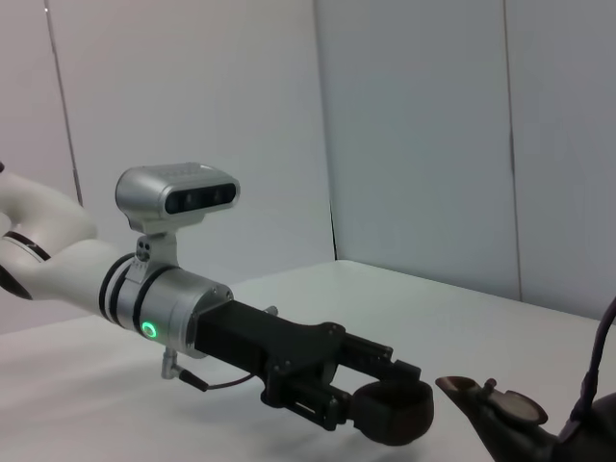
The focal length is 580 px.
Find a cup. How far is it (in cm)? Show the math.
Pixel: (394, 413)
Edge pixels: (350, 413), (433, 413)
Size in pixels = 433 - 350 = 83 px
Real size ≈ 5.2 cm
Depth = focal length * real size / size in pixels = 580 * 5.2 / 83 = 36.3 cm
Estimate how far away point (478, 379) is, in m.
0.502
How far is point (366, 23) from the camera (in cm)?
85.7
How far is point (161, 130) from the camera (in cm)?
85.7
